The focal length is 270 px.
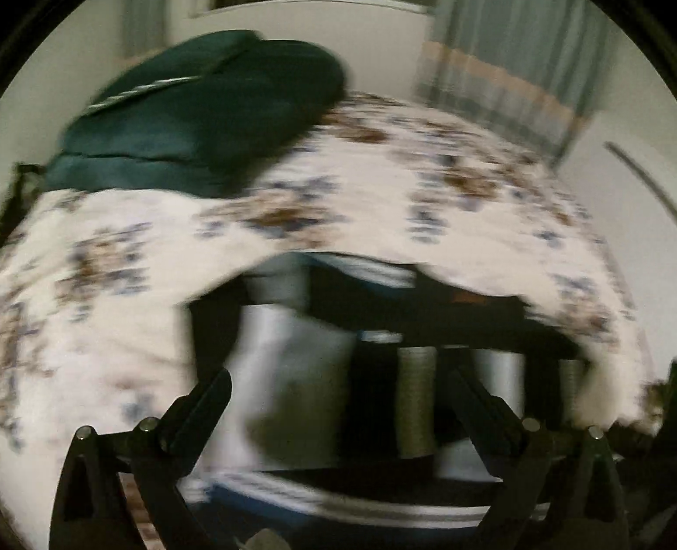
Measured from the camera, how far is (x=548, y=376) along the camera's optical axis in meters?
0.24

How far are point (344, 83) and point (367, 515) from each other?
954 millimetres

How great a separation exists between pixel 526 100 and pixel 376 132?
898 millimetres

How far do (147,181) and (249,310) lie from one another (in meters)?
0.36

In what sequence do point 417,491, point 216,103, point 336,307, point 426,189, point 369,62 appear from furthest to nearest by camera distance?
point 369,62, point 426,189, point 216,103, point 336,307, point 417,491

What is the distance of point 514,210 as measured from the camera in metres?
0.47

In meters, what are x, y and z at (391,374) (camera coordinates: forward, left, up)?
(0.239, -0.051, -0.094)

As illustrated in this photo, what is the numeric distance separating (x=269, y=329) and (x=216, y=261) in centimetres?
12.5

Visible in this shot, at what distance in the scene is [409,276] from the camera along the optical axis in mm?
323

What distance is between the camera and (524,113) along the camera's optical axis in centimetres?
83.0

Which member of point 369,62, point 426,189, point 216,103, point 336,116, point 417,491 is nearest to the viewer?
point 417,491

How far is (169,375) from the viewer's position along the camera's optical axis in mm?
215

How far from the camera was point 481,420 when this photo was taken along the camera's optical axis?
7.3cm

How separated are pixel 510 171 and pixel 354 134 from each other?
44.3cm

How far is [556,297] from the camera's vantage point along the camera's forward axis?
1.118 feet

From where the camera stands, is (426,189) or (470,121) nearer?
(426,189)

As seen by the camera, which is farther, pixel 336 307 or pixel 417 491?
pixel 336 307

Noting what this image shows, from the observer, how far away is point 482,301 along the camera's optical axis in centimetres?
31.3

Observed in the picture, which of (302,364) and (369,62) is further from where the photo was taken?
(369,62)

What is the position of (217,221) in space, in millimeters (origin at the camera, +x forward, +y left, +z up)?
(349, 172, 77)

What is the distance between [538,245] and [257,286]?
50.3 centimetres

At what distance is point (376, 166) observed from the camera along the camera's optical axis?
0.48 meters

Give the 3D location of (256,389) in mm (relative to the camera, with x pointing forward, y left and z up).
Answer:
(215, 73, -101)
